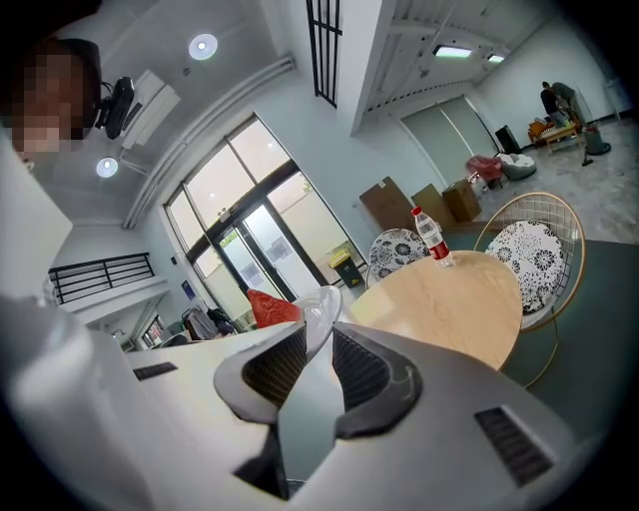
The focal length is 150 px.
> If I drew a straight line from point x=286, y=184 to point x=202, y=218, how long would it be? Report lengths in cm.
about 214.5 centimetres
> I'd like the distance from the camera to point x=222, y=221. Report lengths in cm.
about 289.8 centimetres
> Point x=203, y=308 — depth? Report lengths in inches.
about 106.8 inches
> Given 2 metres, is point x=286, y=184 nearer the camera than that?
no
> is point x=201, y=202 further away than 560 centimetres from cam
no
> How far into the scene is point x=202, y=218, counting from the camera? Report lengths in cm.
about 295.8 centimetres
